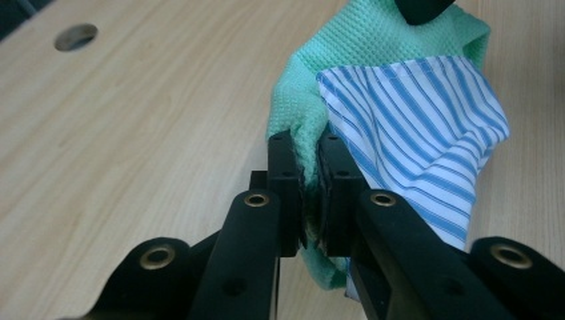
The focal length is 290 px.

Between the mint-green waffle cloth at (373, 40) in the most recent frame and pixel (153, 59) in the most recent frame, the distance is 24.6 cm.
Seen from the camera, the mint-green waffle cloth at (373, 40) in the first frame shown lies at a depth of 13.6 cm.
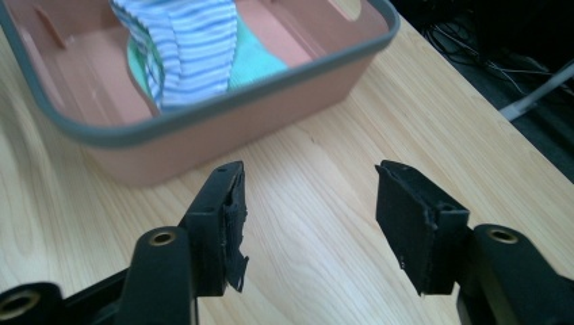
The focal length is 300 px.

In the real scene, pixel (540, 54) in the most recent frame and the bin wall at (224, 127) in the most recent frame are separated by 213.0 cm, point to point.
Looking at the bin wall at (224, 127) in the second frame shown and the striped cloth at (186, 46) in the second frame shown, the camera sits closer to the bin wall.
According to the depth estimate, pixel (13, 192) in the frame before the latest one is 23.2 cm from the camera.
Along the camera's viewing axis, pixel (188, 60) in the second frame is 25.4 cm out.
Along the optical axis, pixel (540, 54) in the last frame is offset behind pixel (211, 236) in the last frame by 157.5 cm.
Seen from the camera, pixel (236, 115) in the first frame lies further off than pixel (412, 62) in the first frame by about 11.2 cm.
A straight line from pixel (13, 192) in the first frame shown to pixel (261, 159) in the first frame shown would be 20.2 cm long.
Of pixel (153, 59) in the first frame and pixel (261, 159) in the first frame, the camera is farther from pixel (153, 59) in the first frame.
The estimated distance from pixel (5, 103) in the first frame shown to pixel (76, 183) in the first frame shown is 14.2 cm.
